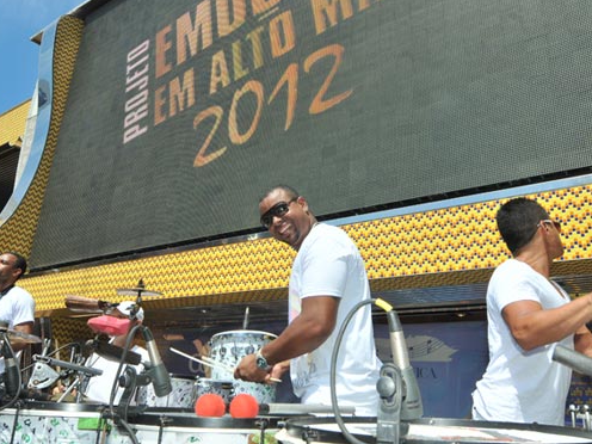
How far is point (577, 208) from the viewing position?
304cm

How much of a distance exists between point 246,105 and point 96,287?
2351mm

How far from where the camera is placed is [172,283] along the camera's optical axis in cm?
506

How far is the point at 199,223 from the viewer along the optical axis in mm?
5038

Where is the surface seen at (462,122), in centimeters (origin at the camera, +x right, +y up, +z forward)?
(102, 61, 357)

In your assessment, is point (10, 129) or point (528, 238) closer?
point (528, 238)

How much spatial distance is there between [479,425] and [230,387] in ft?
5.94

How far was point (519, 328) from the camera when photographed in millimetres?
1667

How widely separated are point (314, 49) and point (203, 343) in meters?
3.08

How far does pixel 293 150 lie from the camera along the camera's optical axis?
4.48m

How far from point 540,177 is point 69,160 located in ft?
18.4

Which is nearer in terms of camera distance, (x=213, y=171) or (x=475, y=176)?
(x=475, y=176)

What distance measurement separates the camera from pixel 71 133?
23.9 ft

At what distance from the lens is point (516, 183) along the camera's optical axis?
130 inches

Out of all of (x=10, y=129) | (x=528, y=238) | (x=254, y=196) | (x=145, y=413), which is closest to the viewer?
(x=145, y=413)

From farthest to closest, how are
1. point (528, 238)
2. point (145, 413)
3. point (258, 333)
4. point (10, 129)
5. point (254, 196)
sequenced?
point (10, 129), point (254, 196), point (258, 333), point (528, 238), point (145, 413)

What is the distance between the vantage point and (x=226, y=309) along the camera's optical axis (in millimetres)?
5164

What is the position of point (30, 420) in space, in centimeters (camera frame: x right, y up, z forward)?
(-90, -67, 195)

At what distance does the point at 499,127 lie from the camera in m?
3.40

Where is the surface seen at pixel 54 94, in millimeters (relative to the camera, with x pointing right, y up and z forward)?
(-3190, 1678, 7586)

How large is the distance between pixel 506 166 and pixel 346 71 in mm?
1569

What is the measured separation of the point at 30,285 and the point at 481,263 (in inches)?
208

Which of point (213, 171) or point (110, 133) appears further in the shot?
point (110, 133)
